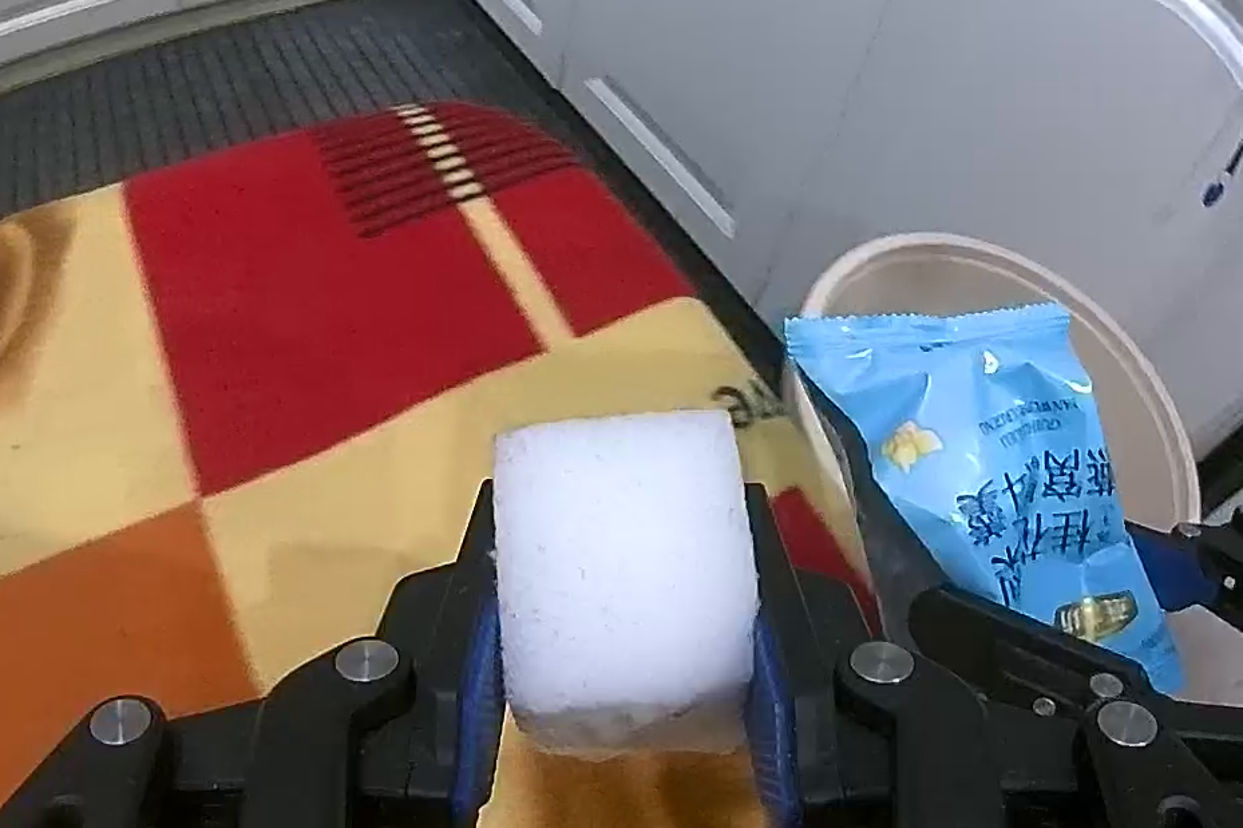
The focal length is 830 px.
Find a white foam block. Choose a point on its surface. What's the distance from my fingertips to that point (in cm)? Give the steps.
Where the fingertips would meet: at (618, 528), depth ~ 13.1 cm
White foam block: at (628, 570), depth ~ 9.1 cm
Ahead = object depth - fingertip depth = 9.1 - 13.1 = -4.0 cm
Right of the fingertips ~ 0.1 cm
Down from the fingertips ~ -0.5 cm
Total distance = sqrt(ahead**2 + right**2 + down**2) = sqrt((-4.0)**2 + 0.1**2 + (-0.5)**2) = 4.0 cm
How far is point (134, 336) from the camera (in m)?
0.251
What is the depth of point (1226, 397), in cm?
48.5
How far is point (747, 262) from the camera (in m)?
0.932
